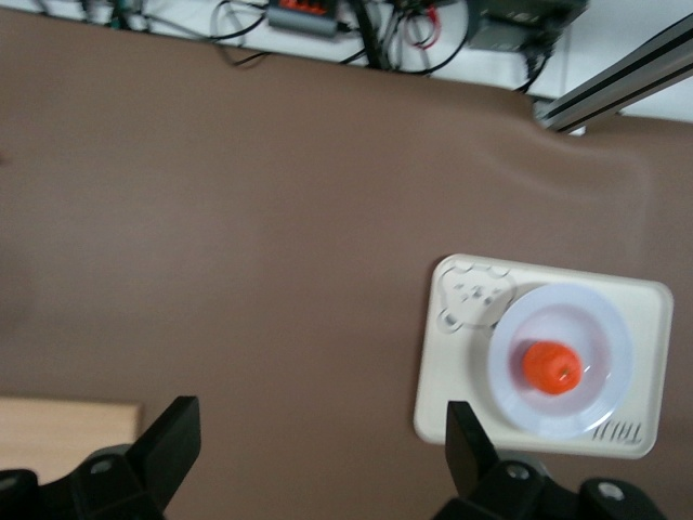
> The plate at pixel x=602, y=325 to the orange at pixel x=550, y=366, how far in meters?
0.130
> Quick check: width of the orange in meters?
0.078
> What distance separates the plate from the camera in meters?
0.626
